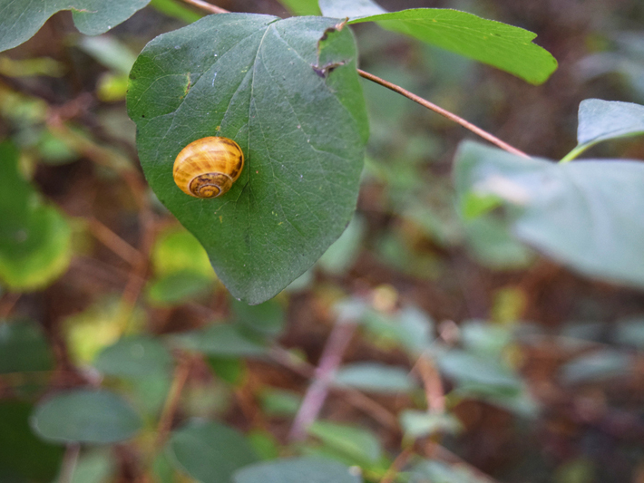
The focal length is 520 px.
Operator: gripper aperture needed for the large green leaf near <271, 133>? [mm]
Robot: approx. 43 millimeters
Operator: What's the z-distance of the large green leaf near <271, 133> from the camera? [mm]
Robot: approx. 98 millimeters
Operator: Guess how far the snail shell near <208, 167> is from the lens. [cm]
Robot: approx. 9 centimeters
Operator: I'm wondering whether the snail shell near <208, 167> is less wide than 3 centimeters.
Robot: yes
